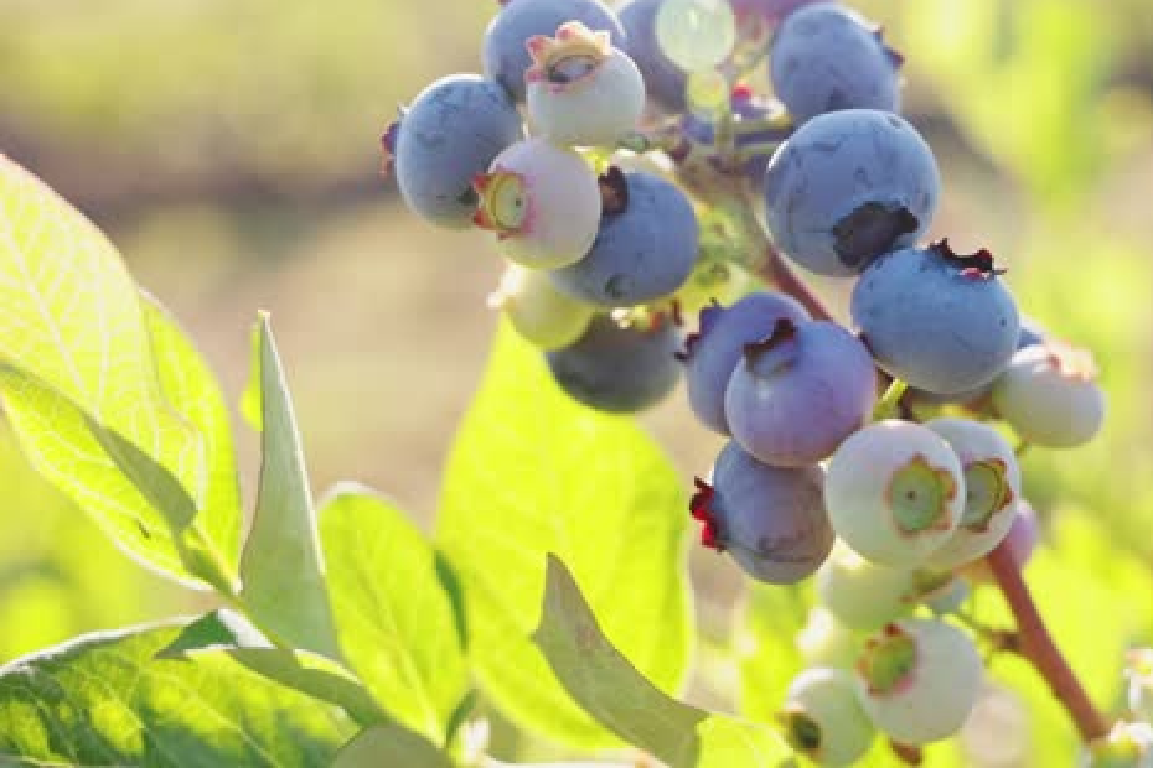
Q1. Give me the width of the blueberry at x=849, y=189, please. Tell me briefly.
A1. I'd put it at 1.6 cm.

Q2. Could you tell me how long the unripe green blueberry at x=980, y=489 is in the real world? Tell me briefly.
A2. 1.2 cm or so.

Q3. How far away from the viewer does the blueberry at x=849, y=189 sit? Tell me briefly.
A3. Its depth is about 25.6 cm.

Q4. Looking at the picture, what's the actual width of the green leaf at x=566, y=514? Tell me briefly.
A4. Best guess: 2.6 cm.

Q5. How far away from the viewer does the unripe green blueberry at x=980, y=489 sit? Tell me briefly.
A5. Close to 25.3 cm.

Q6. I want to know how far the red stem at x=1045, y=647 is from the camera. Tell me briefly.
A6. Around 27.5 cm.

